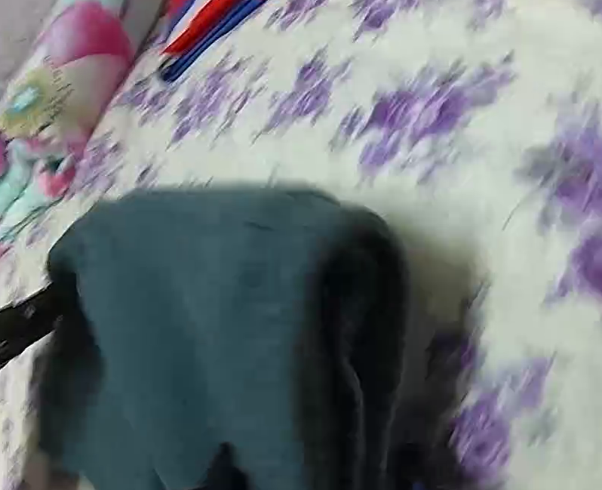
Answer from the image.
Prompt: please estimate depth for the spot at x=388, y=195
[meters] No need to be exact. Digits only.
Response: 0.15

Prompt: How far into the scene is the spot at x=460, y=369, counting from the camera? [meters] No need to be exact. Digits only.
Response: 0.11

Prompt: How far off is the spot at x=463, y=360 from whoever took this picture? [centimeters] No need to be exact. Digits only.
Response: 11

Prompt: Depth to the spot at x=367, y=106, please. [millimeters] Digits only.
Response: 181

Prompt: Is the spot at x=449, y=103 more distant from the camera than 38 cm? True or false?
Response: False

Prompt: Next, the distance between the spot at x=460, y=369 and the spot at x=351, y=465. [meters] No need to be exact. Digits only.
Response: 0.04

